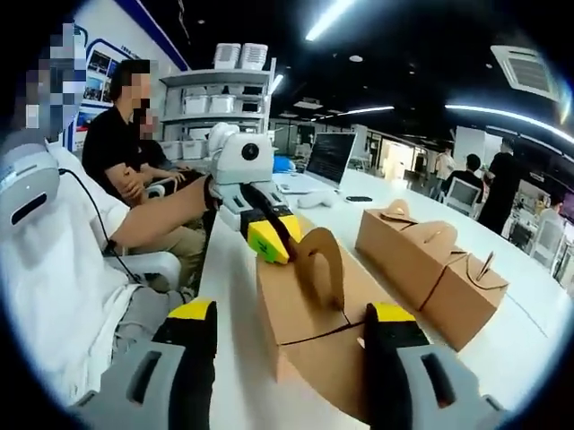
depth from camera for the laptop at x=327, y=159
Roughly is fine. 33 in
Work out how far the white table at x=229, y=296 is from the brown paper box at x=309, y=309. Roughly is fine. 6 in
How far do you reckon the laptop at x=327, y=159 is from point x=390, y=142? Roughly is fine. 209 in
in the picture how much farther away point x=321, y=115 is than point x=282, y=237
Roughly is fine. 198 in
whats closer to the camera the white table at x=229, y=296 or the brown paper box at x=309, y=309 the brown paper box
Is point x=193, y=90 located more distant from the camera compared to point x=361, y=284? yes
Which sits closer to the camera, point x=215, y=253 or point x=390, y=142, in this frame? point x=215, y=253
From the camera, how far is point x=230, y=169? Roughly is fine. 9 in
